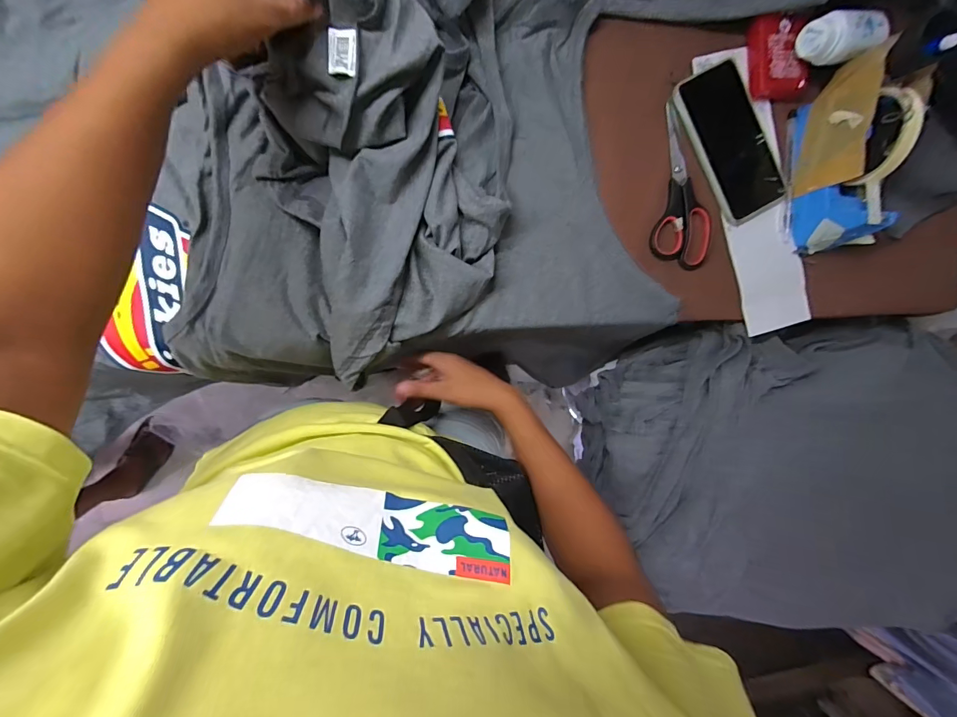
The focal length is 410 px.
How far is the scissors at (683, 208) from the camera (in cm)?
46.4
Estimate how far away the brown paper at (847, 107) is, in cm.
43.1
